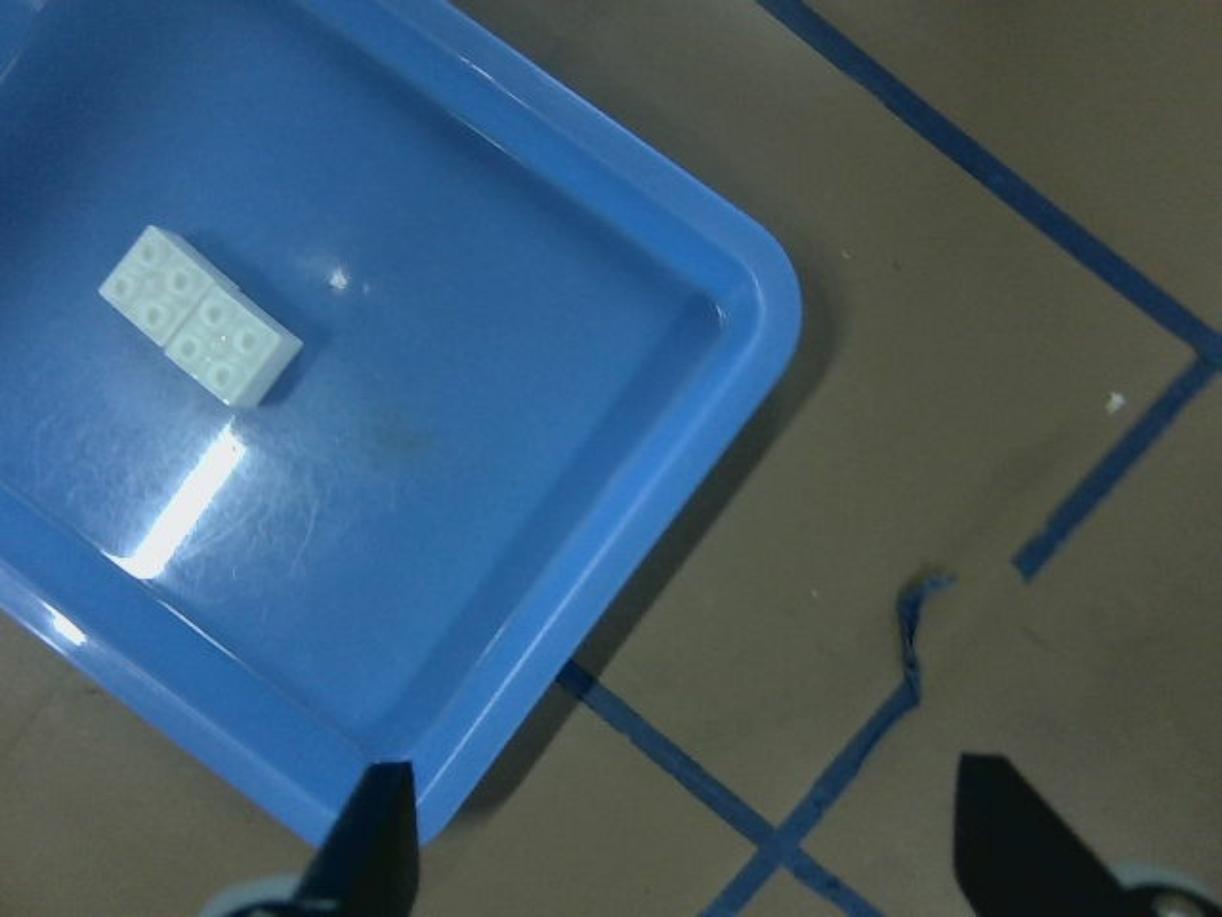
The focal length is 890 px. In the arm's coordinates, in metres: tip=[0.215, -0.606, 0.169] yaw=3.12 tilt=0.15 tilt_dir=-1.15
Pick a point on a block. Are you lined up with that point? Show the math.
Block: pixel (231, 344)
Going straight down, the gripper lands at: (680, 627)
Gap right in the image ≈ -0.158 m
Gap up in the image ≈ 0.106 m
Image right, in the arm's axes = (cos(yaw), sin(yaw)) = (cos(3.12), sin(3.12)) = (-1.000, 0.022)
Image up, in the arm's axes = (-sin(yaw), cos(yaw)) = (-0.022, -1.000)
Move = gap right * image right + gap up * image up = -0.158 * (-1.000, 0.022) + 0.106 * (-0.022, -1.000) = (0.156, -0.109) m
New position = tip + move = (0.215, -0.606) + (0.156, -0.109) = (0.371, -0.715) m
Length of the move = sqrt(0.156^2 + (-0.109)^2) = 0.190 m
Lined up (within 0.02 m)? 0.190 >= 0.02, so no
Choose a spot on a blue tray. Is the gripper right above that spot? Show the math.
Blue tray: pixel (346, 574)
Going straight down, the gripper lands at: (680, 627)
Gap right in the image ≈ -0.126 m
Gap up in the image ≈ 0.020 m
Image right, in the arm's axes = (cos(yaw), sin(yaw)) = (cos(3.12), sin(3.12)) = (-1.000, 0.022)
Image up, in the arm's axes = (-sin(yaw), cos(yaw)) = (-0.022, -1.000)
Move = gap right * image right + gap up * image up = -0.126 * (-1.000, 0.022) + 0.020 * (-0.022, -1.000) = (0.126, -0.023) m
New position = tip + move = (0.215, -0.606) + (0.126, -0.023) = (0.341, -0.629) m
Length of the move = sqrt(0.126^2 + (-0.023)^2) = 0.128 m
Lined up (within 0.02 m)? 0.128 >= 0.02, so no
